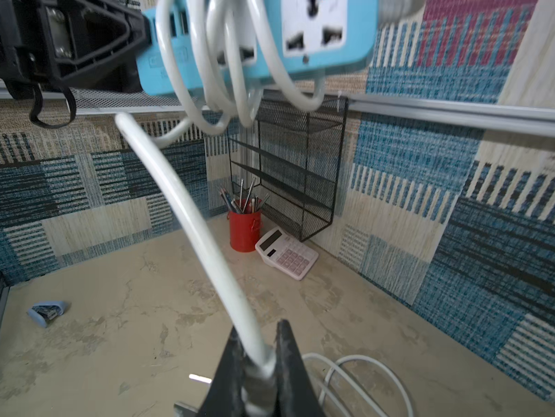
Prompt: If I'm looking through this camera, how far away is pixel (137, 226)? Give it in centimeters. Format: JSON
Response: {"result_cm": 72.2}

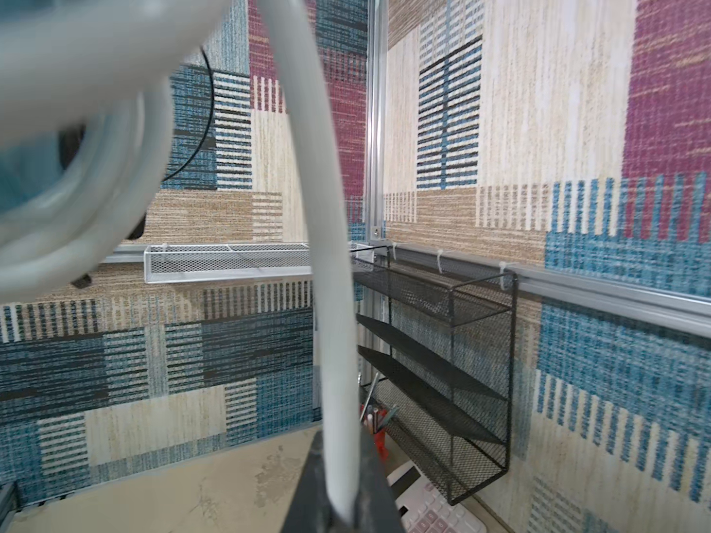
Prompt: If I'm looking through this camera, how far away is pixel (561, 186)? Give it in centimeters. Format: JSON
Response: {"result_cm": 44.1}

